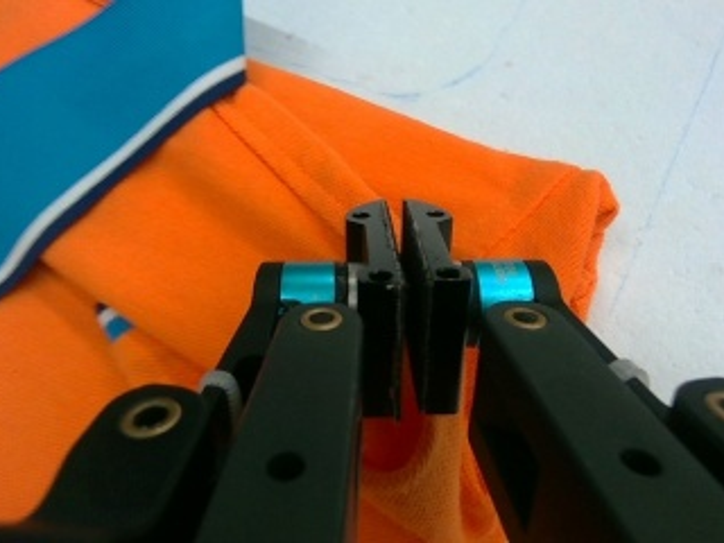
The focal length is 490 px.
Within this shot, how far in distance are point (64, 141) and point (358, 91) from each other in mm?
103

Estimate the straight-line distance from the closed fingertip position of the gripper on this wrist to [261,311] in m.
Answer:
0.036

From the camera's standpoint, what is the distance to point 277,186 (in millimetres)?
147

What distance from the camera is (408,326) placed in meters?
0.101

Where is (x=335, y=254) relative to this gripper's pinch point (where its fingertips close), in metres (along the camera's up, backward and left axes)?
(0.011, -0.023, 0.014)

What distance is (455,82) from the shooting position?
0.588 feet

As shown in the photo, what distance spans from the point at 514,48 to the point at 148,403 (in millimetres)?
182

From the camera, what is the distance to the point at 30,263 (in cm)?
15.3

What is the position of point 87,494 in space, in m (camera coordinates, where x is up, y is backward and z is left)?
(-0.022, -0.048, 0.027)

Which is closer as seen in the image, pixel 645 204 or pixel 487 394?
pixel 487 394

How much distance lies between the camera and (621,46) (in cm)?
18.3

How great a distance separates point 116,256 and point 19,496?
2.64 inches

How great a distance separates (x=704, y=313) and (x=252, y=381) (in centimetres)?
12.3

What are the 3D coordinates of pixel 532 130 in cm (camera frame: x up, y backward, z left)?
(4.8, -16.7, -5.8)

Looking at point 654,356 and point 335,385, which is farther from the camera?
point 654,356

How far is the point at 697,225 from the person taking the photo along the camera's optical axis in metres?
0.146

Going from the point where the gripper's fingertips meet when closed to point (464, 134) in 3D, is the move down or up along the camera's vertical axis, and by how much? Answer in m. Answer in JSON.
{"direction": "up", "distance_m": 0.053}

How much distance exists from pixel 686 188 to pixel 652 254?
0.028 m

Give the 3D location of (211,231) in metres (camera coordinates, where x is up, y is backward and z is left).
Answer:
(0.012, -0.149, 0.046)

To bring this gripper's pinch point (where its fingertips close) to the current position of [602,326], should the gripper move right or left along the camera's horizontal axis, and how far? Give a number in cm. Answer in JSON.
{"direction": "right", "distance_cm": 5.8}

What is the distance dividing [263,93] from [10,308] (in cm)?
10.7

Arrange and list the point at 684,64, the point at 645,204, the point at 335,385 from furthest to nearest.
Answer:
the point at 684,64
the point at 645,204
the point at 335,385

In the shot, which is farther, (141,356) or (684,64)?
(684,64)

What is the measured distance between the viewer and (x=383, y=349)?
0.299ft

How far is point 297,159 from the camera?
150mm

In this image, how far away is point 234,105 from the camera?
0.538 feet

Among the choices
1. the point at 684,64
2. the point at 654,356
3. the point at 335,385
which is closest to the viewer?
the point at 335,385
